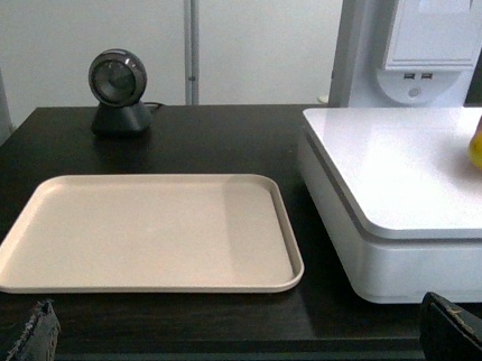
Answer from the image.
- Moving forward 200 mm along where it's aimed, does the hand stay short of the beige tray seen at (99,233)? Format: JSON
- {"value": true}
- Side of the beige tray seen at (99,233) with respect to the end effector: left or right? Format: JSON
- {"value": "left"}
